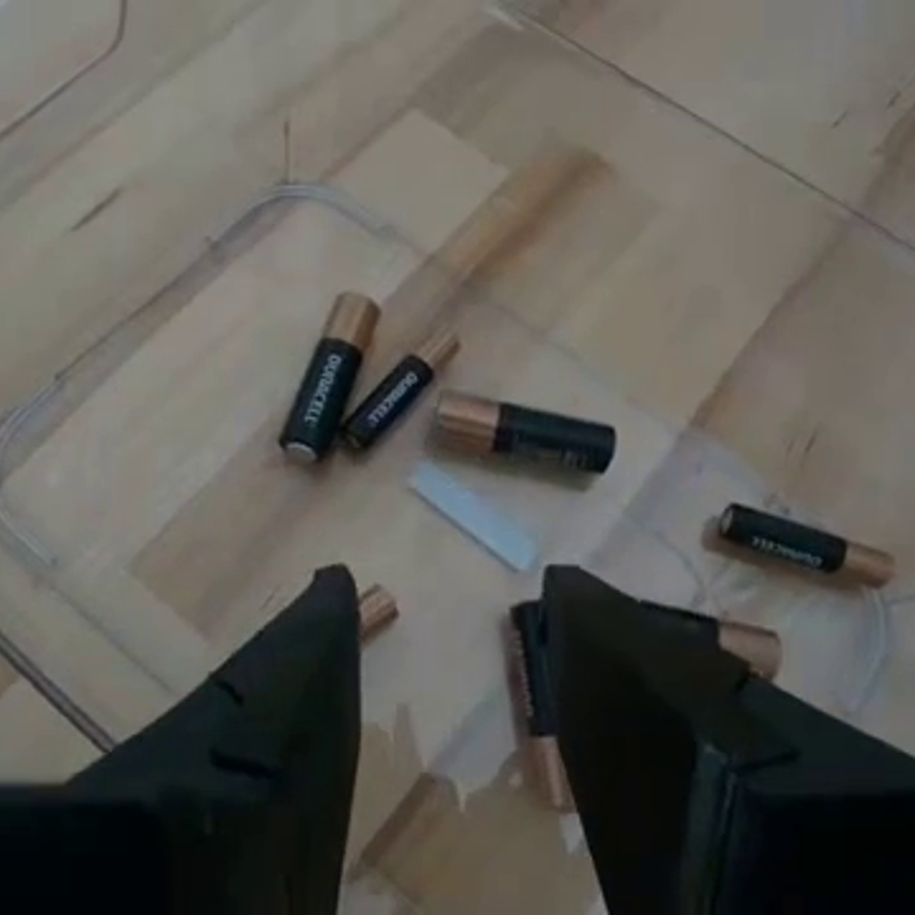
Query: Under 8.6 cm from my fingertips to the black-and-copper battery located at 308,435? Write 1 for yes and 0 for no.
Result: 0
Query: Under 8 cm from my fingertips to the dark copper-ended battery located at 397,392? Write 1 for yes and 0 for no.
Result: 0
